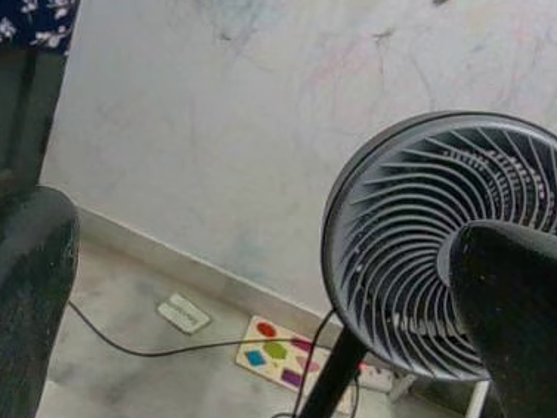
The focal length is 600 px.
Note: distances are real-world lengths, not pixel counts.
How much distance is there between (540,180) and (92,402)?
90.5 cm

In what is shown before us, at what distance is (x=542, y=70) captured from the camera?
125.4 centimetres

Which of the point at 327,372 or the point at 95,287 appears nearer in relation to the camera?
the point at 327,372

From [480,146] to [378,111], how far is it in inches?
30.83

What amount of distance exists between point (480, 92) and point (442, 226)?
0.798 m

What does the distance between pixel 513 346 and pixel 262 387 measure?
1.304 m

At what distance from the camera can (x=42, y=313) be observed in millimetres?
80

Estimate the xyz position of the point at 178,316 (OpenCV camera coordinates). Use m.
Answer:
(-0.242, 0.257, 1.427)

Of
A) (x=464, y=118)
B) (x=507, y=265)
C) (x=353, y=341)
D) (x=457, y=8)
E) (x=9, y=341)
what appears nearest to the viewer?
(x=9, y=341)

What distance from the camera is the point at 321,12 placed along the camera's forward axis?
50.25 inches

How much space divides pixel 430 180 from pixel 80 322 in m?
0.962

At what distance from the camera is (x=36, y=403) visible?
0.082m

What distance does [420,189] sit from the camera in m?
0.577

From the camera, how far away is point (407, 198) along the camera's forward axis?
1.903ft

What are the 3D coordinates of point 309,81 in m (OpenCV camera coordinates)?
(0.067, -0.284, 1.333)

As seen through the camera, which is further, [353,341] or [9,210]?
[353,341]

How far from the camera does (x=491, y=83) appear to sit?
50.31 inches

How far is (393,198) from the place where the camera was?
1.895 ft

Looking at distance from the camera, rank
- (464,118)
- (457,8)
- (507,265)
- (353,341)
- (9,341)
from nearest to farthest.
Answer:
1. (9,341)
2. (507,265)
3. (464,118)
4. (353,341)
5. (457,8)

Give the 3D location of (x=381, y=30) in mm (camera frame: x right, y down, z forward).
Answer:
(216, -379, 1271)

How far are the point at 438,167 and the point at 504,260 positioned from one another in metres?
0.496

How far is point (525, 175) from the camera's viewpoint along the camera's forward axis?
1.909 ft
